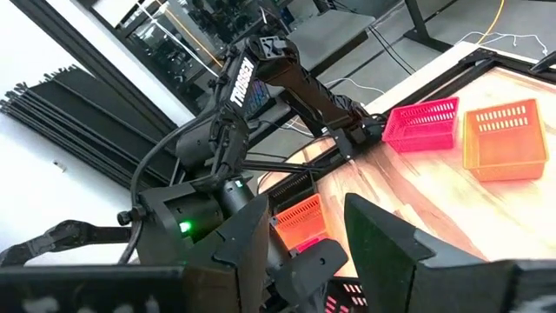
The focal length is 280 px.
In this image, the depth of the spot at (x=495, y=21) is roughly 233cm.
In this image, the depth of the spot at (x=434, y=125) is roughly 67cm.
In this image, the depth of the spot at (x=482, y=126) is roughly 58cm.
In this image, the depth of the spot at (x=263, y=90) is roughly 127cm.
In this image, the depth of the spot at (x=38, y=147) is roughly 246cm.
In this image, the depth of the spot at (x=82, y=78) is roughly 279cm.
